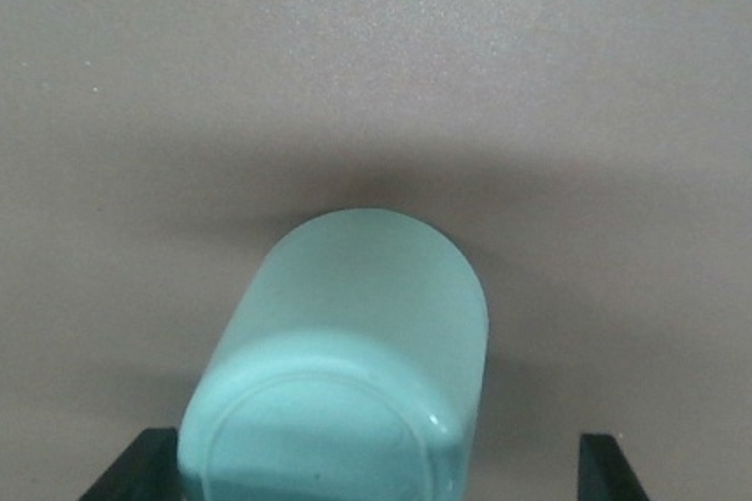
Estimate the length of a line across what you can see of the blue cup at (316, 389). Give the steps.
Physical span ~ 5.5 cm
Edge pixels: (222, 342), (466, 464)
Span in pixels = sqrt((466 - 222)**2 + (464 - 342)**2) = 273 px
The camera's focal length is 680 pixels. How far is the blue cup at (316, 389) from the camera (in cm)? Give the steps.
Depth = focal length * physical span / span in pixels = 680 * 5.5 / 273 = 13.7 cm
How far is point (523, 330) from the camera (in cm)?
20.9
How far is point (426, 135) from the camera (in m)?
0.20
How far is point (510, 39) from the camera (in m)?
0.20
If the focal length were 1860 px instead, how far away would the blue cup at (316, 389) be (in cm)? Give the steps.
Depth = focal length * physical span / span in pixels = 1860 * 5.5 / 273 = 37.5 cm
